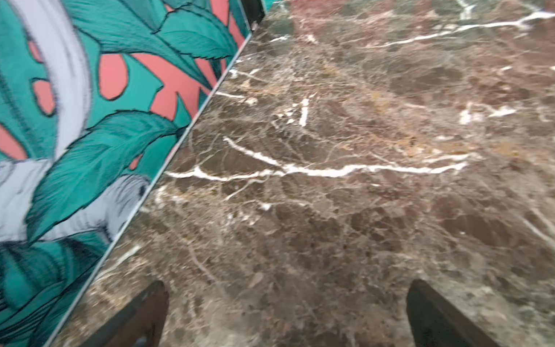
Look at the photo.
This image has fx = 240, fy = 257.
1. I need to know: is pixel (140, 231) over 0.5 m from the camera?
no
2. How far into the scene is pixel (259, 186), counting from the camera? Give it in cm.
approx. 23.1 cm
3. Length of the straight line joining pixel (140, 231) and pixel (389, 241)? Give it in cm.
approx. 21.9 cm
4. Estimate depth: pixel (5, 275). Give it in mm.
approx. 221 mm
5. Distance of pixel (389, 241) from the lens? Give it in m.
approx. 0.177 m
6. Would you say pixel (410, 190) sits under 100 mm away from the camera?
no
